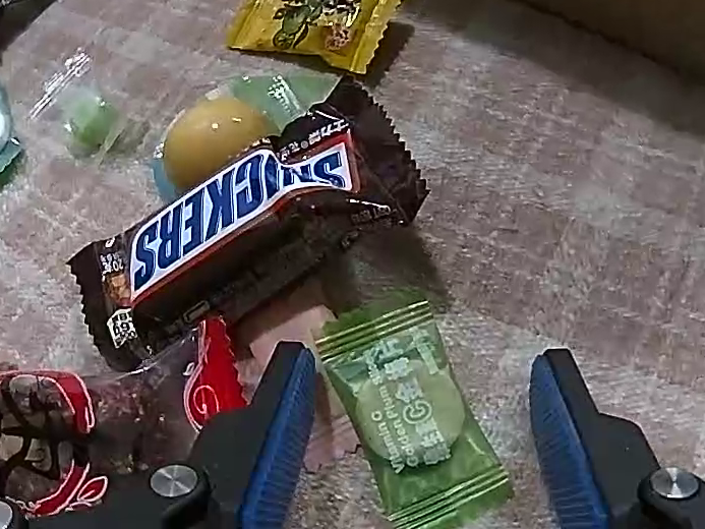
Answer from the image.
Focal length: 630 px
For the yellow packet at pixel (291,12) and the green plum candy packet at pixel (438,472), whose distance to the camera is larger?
yellow packet
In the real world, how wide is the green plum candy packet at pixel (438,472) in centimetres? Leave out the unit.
2.2
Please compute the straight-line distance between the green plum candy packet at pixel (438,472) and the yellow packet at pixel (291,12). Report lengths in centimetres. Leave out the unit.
12.7
